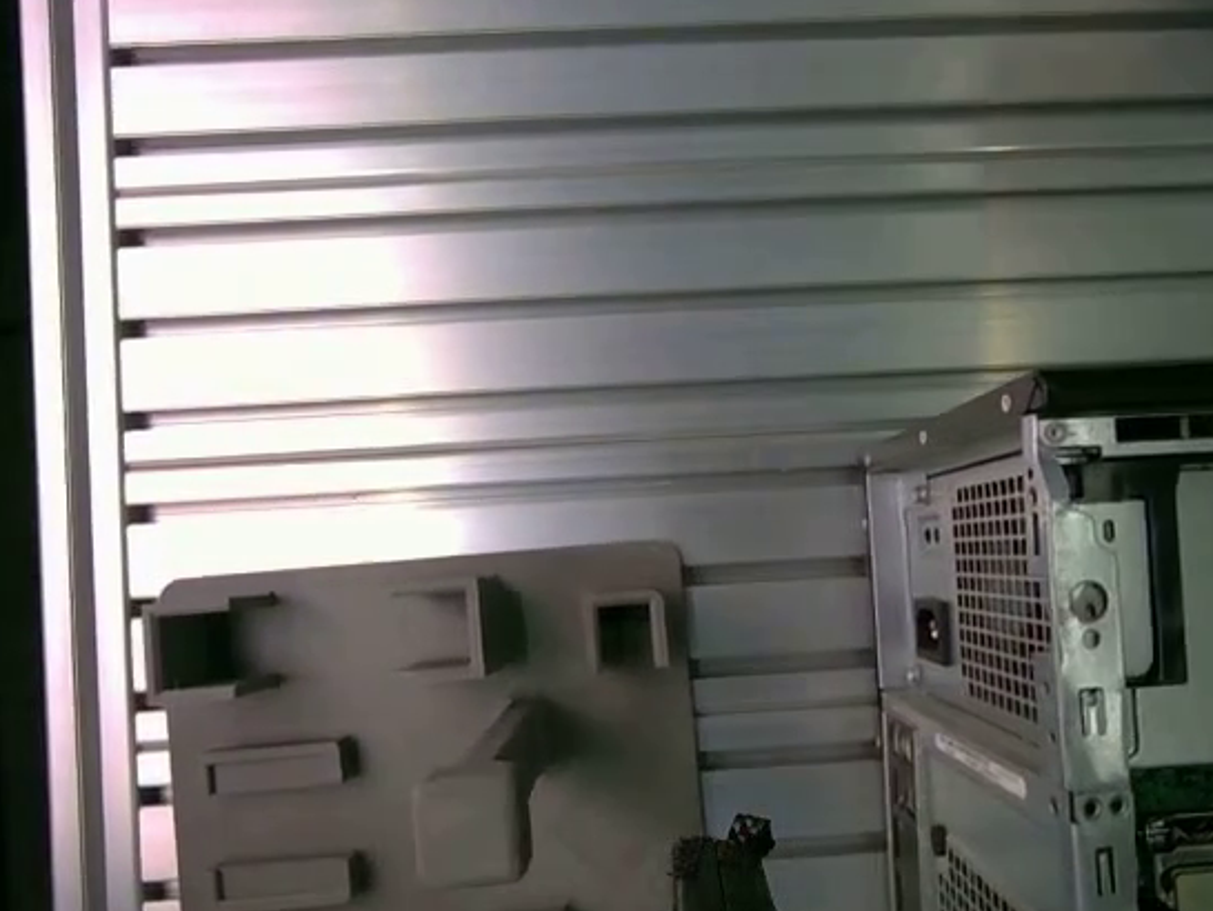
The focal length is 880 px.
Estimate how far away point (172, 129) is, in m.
0.378
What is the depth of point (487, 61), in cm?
38.2
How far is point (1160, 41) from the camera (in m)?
0.391
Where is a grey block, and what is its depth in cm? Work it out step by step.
Location: (252, 769)
Edge pixels: (207, 773), (349, 761)
Size in pixels = √((349 − 207)² + (773 − 761)²) = 143 px
Actual size ≈ 5.8 cm
Distance = focal length × actual size ÷ size in pixels = 880 × 5.8 ÷ 143 = 35.7 cm
